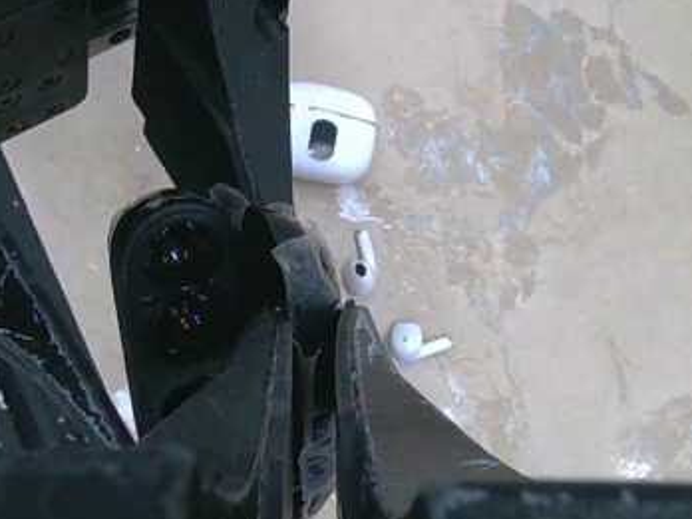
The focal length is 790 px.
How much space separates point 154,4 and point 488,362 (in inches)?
11.32

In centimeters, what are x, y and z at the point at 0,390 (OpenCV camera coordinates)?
(-15.1, 5.7, 33.9)

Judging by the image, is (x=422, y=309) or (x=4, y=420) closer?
(x=4, y=420)

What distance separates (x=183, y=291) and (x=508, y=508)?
0.386 ft

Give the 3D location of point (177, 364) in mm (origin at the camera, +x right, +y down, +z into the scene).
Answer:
(-32, 20, 148)

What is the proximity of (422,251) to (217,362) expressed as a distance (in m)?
0.248

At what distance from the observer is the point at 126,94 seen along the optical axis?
36.2cm

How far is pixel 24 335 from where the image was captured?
0.133 meters

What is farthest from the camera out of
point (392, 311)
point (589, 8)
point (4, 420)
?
point (589, 8)

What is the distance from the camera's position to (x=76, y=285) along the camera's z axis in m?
0.351

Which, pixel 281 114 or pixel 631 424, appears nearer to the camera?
pixel 281 114

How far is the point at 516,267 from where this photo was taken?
1.310ft

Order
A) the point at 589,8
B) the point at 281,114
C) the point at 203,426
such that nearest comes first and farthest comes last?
the point at 203,426, the point at 281,114, the point at 589,8

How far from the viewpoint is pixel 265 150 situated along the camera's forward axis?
14.9 cm

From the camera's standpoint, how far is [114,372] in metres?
0.351

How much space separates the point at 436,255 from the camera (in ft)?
1.280

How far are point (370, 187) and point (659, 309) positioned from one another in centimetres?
16.7

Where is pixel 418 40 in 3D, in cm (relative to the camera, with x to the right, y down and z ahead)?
(3.7, -11.2, 39.8)

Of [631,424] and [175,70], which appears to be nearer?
[175,70]

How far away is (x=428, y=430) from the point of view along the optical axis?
0.284ft

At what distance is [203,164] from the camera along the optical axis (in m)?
0.161

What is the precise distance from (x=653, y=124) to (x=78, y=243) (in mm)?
304

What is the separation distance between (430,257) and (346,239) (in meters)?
0.043
